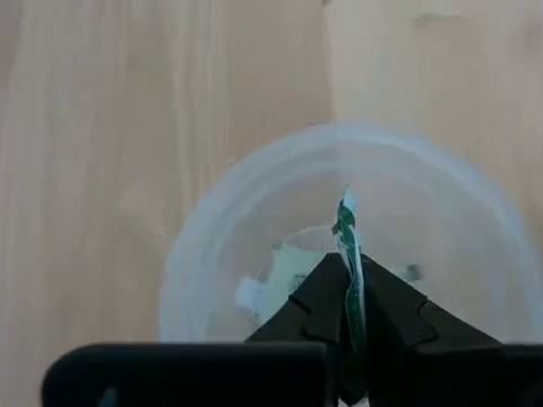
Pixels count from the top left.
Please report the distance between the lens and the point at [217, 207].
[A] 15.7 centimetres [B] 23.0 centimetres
A
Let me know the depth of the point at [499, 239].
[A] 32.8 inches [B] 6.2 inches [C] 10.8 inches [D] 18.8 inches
B
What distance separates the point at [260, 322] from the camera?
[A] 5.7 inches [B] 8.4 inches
A
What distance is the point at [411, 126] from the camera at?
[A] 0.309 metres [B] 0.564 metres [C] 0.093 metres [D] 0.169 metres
D
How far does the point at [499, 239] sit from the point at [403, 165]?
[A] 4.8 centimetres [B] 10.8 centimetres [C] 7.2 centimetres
C
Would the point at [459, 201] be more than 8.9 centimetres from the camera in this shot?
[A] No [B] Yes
B
